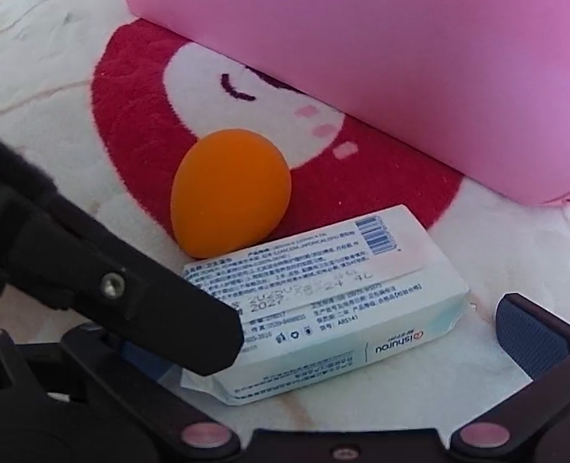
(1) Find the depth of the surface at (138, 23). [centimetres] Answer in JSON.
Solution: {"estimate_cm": 25.6}
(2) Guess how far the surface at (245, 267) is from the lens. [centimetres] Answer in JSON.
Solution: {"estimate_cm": 14.0}
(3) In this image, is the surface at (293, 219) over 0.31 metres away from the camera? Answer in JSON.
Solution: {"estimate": false}
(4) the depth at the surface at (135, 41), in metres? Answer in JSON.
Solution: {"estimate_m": 0.243}
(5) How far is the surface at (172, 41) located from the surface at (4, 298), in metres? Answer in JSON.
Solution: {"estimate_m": 0.166}
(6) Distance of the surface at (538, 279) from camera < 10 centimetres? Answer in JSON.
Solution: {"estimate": false}
